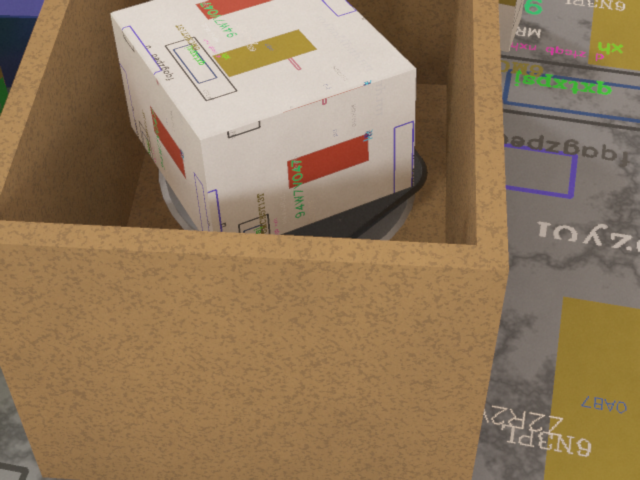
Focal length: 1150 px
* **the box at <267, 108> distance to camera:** 43.9 cm
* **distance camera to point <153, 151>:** 51.0 cm
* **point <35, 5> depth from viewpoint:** 69.2 cm
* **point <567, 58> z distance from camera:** 74.3 cm
